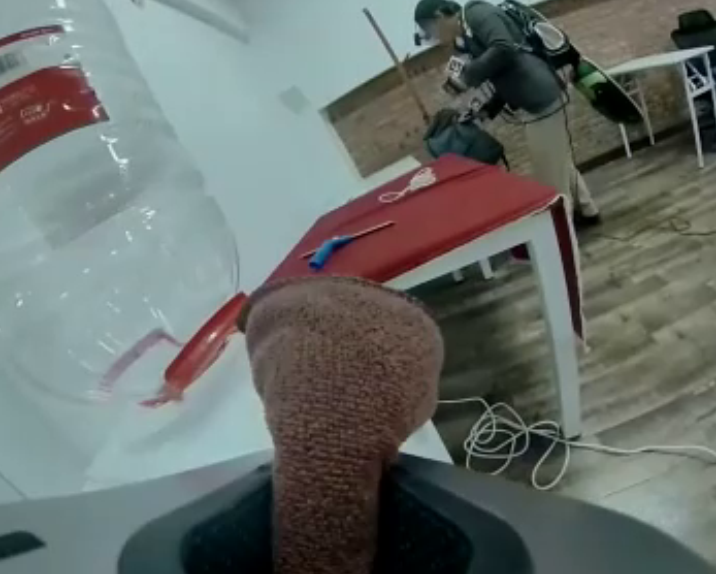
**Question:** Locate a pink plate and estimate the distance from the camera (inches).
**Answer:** no pink plate in this image

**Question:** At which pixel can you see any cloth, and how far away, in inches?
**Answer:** (341, 385), 3.3 in

